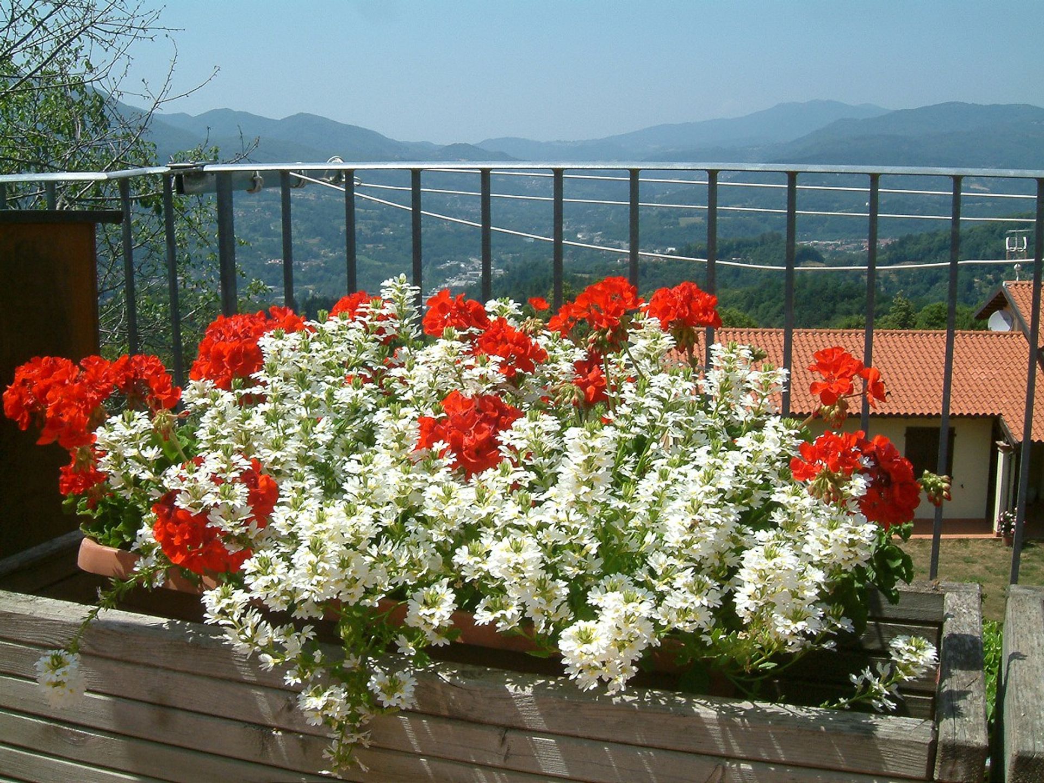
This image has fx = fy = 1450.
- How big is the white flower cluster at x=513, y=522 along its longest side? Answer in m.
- 0.84 meters
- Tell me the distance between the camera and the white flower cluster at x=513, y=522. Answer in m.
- 1.54 meters
